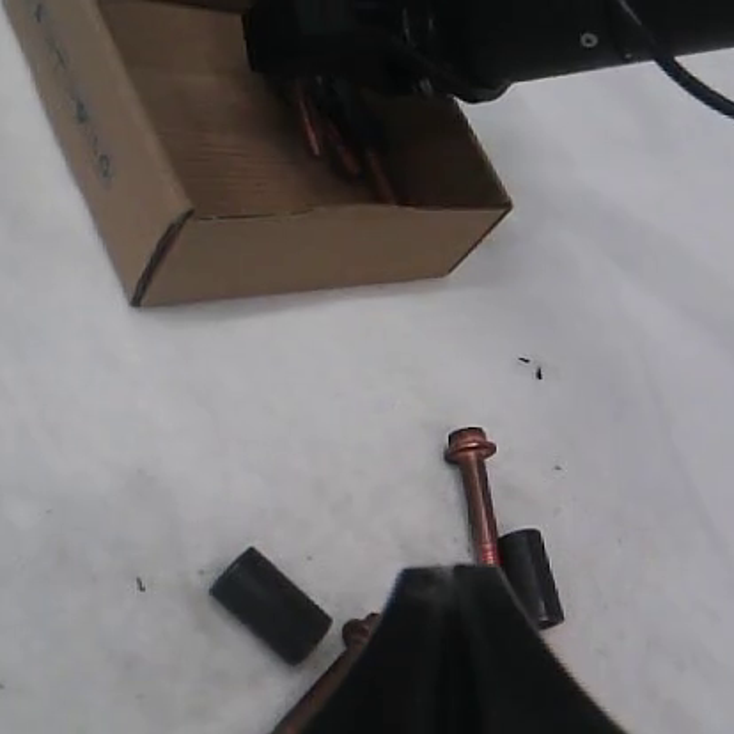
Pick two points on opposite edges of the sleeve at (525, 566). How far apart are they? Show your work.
Actual size ≈ 3.6 cm
Edges: (515, 530), (544, 628)
Apparent size = √((544 − 515)² + (628 − 530)²) = 102 px
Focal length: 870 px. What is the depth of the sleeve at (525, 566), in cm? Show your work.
Distance = focal length × actual size ÷ apparent size = 870 × 3.6 ÷ 102 = 30.7 cm
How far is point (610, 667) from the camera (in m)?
0.33
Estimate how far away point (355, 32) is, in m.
0.30
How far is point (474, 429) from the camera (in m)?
0.33
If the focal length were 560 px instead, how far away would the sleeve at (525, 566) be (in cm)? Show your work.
Distance = focal length × actual size ÷ apparent size = 560 × 3.6 ÷ 102 = 19.8 cm
